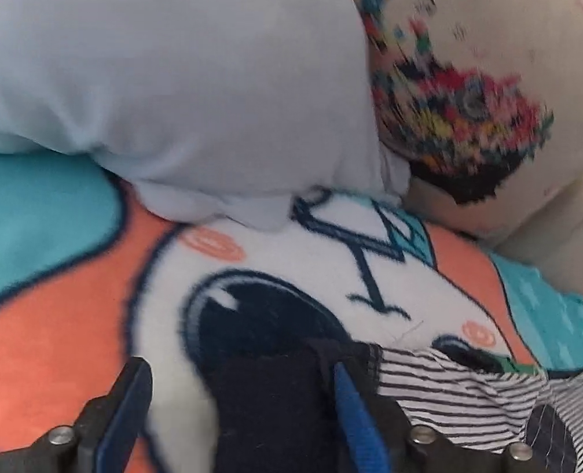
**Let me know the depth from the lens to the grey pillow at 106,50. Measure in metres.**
The estimated depth of the grey pillow at 106,50 from the camera is 0.124 metres.

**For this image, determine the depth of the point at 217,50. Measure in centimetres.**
The range from the camera to the point at 217,50 is 14.5 centimetres.

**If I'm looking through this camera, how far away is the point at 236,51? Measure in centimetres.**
The point at 236,51 lies at roughly 15.0 centimetres from the camera.

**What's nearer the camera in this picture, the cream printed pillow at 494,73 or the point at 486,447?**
For the cream printed pillow at 494,73 versus the point at 486,447, closer to the camera is the point at 486,447.

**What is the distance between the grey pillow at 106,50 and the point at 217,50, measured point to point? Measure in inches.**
The distance separating the grey pillow at 106,50 and the point at 217,50 is roughly 2.0 inches.

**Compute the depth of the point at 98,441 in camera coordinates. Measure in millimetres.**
Relative to the camera, the point at 98,441 sits at a depth of 62 millimetres.

